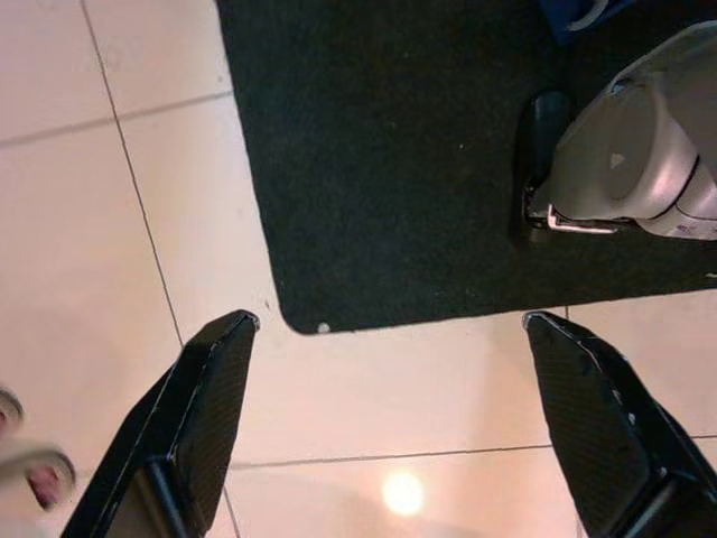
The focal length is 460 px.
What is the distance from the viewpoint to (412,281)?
673 mm

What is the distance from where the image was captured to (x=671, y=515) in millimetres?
67

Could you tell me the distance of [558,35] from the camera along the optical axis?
562mm

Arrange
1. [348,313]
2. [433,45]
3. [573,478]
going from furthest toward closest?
[348,313] > [433,45] > [573,478]

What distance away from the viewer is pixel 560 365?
9.5 cm

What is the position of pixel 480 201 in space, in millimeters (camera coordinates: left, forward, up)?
(-160, 621, 93)

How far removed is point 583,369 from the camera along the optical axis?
0.282ft

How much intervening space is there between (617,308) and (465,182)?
0.901 feet

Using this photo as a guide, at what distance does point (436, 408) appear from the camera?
2.389 ft

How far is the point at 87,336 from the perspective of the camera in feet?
2.563

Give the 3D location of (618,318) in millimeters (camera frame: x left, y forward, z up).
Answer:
(-356, 631, -68)

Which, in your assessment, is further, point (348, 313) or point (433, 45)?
point (348, 313)

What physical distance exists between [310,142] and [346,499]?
591 mm

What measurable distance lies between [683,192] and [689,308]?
1.595 feet

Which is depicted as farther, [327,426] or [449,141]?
[327,426]

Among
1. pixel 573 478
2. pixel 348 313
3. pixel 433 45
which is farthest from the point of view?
pixel 348 313

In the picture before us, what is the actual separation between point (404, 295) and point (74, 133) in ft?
1.793

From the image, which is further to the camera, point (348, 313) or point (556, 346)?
point (348, 313)

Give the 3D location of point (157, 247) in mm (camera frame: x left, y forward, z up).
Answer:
(317, 709, 35)

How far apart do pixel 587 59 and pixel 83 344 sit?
88.3 cm

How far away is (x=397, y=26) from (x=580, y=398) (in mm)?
597

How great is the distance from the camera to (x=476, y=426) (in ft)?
2.379

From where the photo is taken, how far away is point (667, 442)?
0.069 meters
